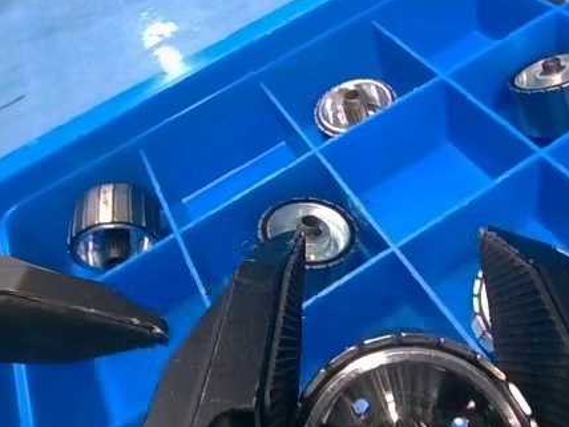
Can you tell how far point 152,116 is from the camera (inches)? 8.3 inches
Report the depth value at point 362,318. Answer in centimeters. 17.1 centimeters
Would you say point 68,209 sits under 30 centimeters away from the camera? Yes
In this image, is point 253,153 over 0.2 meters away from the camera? Yes
